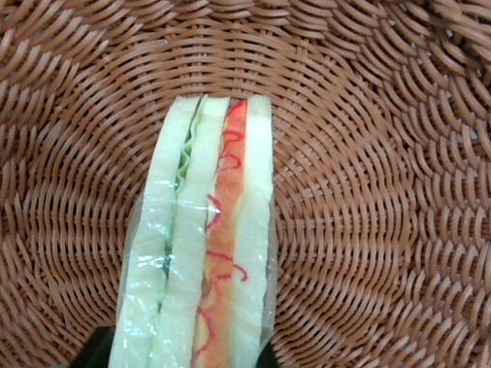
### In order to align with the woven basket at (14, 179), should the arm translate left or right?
left

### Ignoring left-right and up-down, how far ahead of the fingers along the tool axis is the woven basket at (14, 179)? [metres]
0.053

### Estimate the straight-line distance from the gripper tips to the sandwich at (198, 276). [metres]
0.048

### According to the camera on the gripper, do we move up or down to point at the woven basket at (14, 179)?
up

